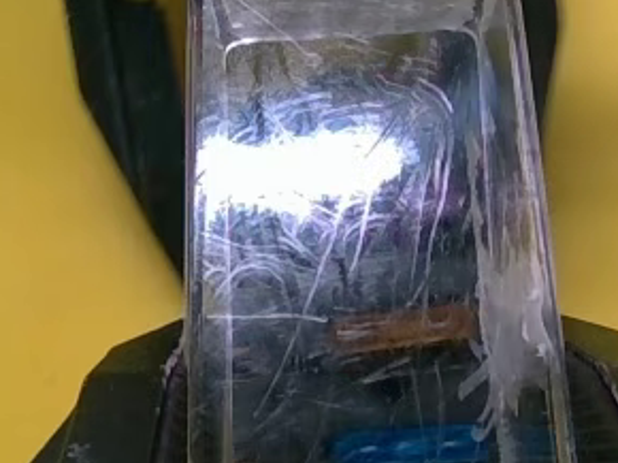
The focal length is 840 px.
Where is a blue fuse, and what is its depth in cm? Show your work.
Location: (376, 451)
Edges: (331, 453), (486, 445)
Apparent span = √((486 - 331)² + (453 - 445)²) = 155 px
True span ≈ 1.6 cm
Distance from the camera = focal length × true span / apparent span = 840 × 1.6 / 155 = 8.7 cm
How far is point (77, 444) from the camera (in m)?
0.071
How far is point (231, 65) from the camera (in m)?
0.094
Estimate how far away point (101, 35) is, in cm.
12.5
